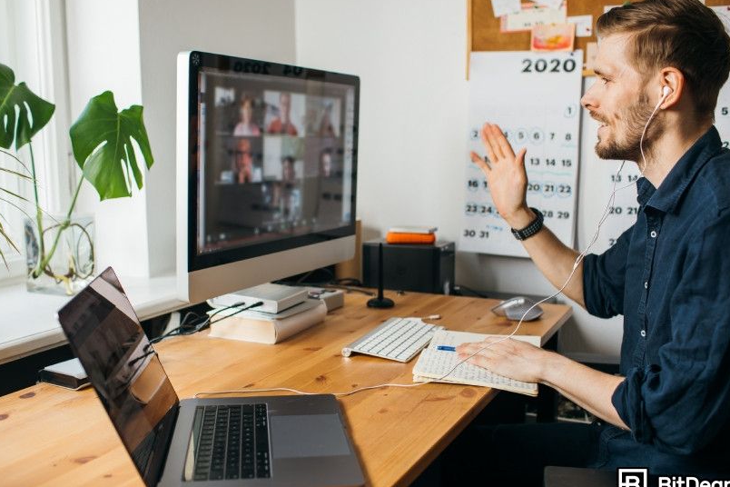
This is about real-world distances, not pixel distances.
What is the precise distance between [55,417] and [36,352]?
0.38 meters

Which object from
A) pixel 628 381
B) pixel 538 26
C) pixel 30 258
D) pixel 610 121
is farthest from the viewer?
pixel 538 26

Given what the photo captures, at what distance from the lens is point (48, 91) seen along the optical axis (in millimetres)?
1992

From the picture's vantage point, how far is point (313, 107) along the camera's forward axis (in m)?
1.80

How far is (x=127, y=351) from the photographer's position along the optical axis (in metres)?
1.07

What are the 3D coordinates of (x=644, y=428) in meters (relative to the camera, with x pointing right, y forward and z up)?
(0.43, 1.12, -0.29)

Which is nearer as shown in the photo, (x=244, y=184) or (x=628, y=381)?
(x=628, y=381)

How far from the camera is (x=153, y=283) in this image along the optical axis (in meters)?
1.98

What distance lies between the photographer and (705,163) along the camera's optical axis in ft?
4.15

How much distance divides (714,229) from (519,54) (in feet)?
4.22

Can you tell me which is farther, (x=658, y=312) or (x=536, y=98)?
(x=536, y=98)

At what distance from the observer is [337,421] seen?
1159mm

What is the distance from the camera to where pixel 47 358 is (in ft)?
5.32

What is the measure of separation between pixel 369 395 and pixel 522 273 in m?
1.20

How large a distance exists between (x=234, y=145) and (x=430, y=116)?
1047mm

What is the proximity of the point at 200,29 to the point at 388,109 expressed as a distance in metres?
0.69

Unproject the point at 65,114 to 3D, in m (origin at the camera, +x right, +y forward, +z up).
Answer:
(-0.84, 2.04, 0.36)

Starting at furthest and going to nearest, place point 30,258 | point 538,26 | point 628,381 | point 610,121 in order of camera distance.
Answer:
point 538,26 → point 30,258 → point 610,121 → point 628,381

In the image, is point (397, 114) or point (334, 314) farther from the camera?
point (397, 114)

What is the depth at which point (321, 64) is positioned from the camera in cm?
261

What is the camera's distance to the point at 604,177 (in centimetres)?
222

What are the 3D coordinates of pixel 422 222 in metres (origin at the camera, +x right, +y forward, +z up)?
(0.20, 2.52, 0.07)

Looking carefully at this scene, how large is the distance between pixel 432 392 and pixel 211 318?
0.64 meters
